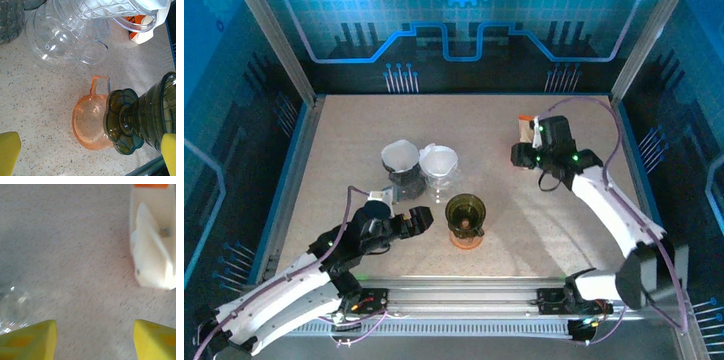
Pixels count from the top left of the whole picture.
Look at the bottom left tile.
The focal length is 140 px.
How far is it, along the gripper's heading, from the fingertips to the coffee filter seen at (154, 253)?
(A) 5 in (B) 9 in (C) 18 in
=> A
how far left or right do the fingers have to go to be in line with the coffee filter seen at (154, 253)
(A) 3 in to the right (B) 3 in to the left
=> A
